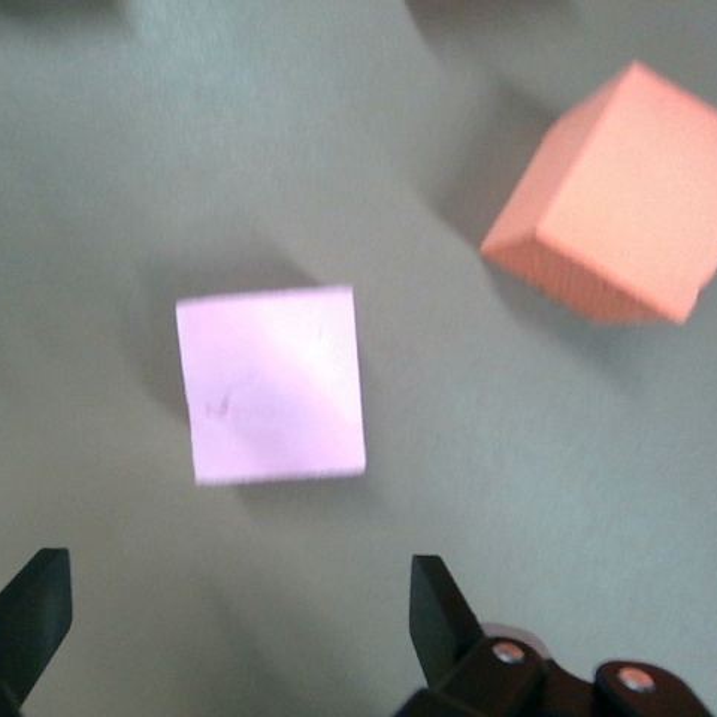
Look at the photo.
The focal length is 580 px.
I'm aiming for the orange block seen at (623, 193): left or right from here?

right

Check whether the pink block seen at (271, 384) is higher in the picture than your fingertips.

yes

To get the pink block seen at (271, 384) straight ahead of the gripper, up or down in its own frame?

up

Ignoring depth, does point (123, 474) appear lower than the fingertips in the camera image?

no

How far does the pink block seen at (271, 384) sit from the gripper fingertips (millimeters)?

65 mm

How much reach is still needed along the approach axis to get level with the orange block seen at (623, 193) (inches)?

1.4 in

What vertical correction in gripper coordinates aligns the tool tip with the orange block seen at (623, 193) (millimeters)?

116 mm up

